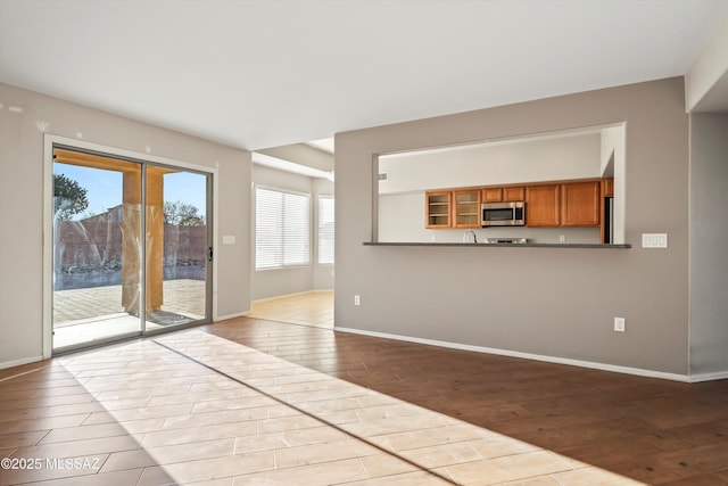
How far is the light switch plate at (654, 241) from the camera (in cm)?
331.8
